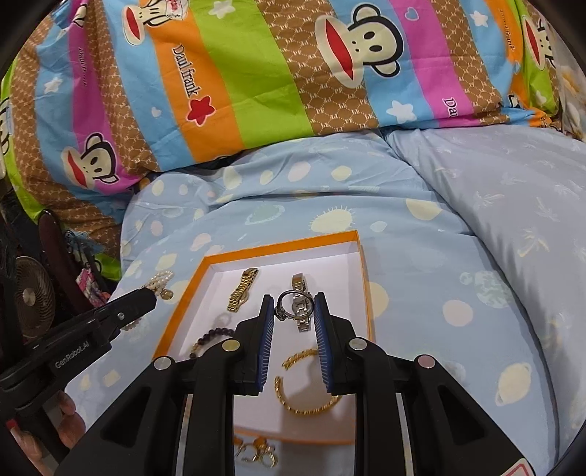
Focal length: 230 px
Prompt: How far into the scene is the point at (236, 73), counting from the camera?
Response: 14.4 in

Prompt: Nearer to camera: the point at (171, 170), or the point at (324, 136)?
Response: The point at (324, 136)

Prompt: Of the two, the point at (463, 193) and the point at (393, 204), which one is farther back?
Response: The point at (393, 204)

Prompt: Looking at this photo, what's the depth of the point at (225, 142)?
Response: 17.6 in

